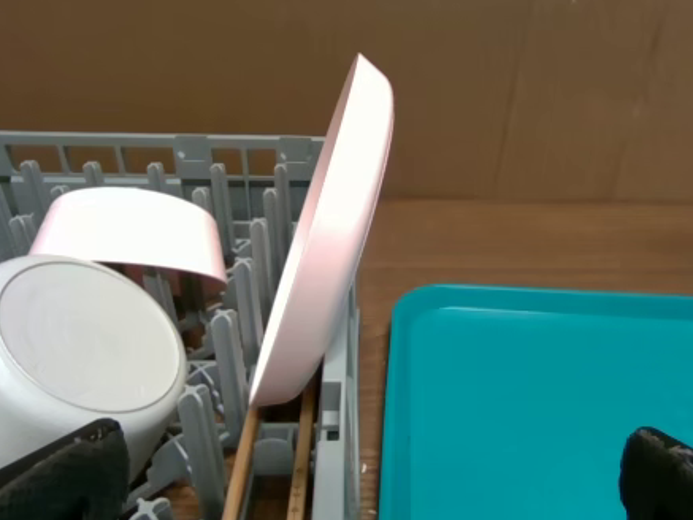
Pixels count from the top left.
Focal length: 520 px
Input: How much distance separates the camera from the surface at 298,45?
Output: 531mm.
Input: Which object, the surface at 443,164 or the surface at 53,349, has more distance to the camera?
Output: The surface at 443,164.
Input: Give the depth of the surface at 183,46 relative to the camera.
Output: 535mm.
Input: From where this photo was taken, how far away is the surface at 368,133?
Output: 195mm.
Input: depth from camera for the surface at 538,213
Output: 586mm.
